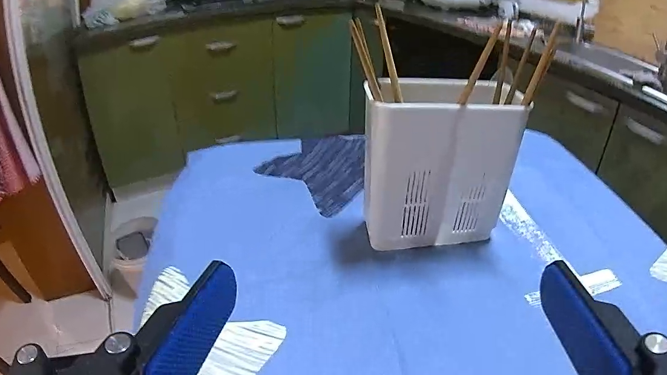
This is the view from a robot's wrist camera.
Judging by the image, how wide do you think the white two-compartment utensil holder near 439,166 is (inches)?
5.4 inches
camera to the white two-compartment utensil holder near 439,166 distance pls
Give it in inches.
12.6 inches
